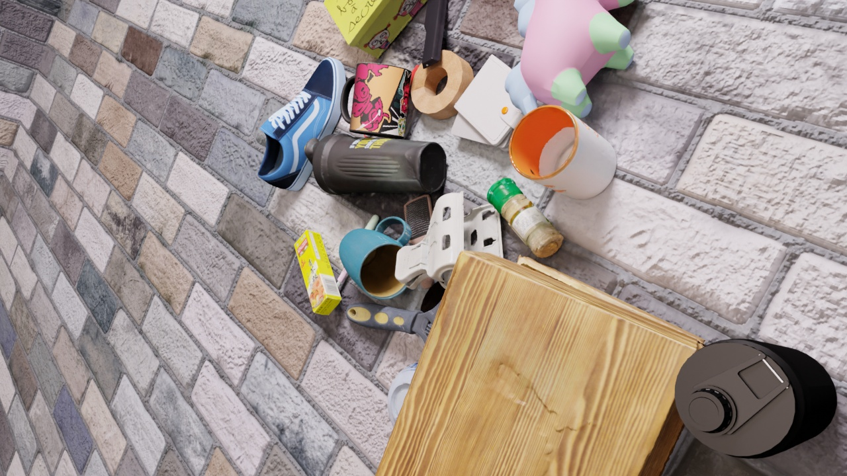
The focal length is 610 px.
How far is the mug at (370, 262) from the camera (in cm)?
86.3
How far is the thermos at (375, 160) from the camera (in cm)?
89.4
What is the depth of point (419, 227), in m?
0.849
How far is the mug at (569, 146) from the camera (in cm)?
68.0
